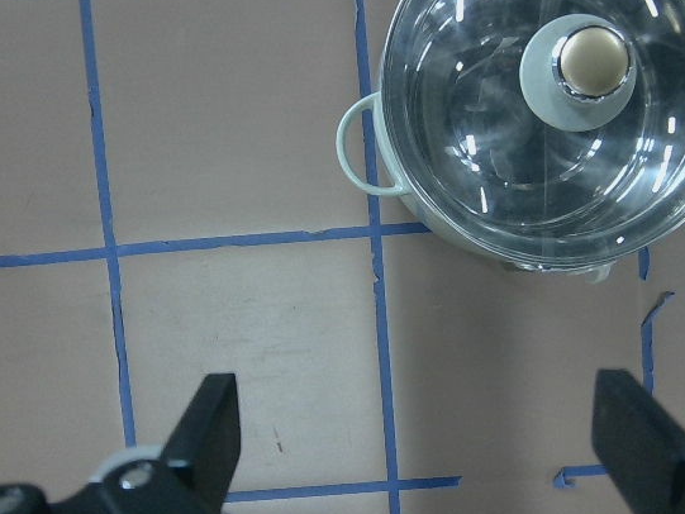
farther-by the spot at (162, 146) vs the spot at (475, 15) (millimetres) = 125
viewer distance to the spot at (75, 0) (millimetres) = 523
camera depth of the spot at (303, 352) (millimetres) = 540
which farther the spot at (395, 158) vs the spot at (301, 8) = spot at (301, 8)
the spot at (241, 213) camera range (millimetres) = 531
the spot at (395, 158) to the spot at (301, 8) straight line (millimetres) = 208
